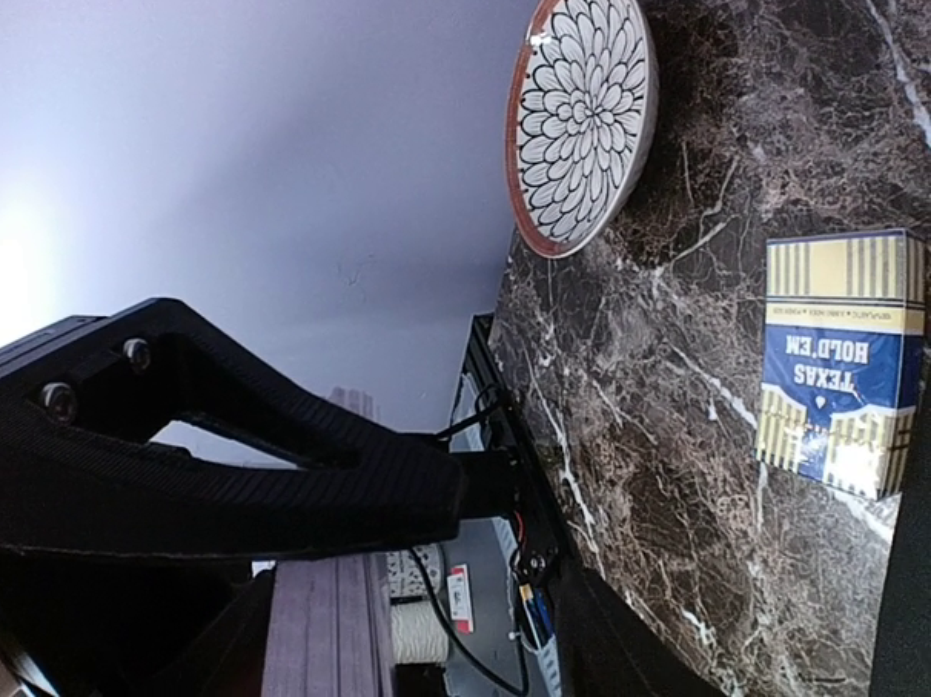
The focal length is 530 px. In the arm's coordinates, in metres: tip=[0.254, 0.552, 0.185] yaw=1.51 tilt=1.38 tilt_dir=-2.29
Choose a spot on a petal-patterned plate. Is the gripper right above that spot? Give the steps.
Petal-patterned plate: at (584, 86)
Going straight down, the gripper lands at: (427, 596)
Error right in the picture ≈ -0.167 m (measured parallel to the ground, though from here the point appears right of the landing spot)
Error up in the picture ≈ 0.270 m
Picture right, in the arm's axes = (cos(yaw), sin(yaw)) = (cos(1.51), sin(1.51)) = (0.061, 0.998)
Picture up, in the arm's axes = (-sin(yaw), cos(yaw)) = (-0.998, 0.061)
Move = error right · picture right + error up · picture up = -0.167 · (0.061, 0.998) + 0.270 · (-0.998, 0.061) = (-0.280, -0.150) m
New position = tip + move = (0.254, 0.552) + (-0.280, -0.150) = (-0.026, 0.402) m
Distance to move = √((-0.280)² + (-0.150)²) = 0.318 m
Lined up (within 0.02 m)? 0.318 ≥ 0.02, so no
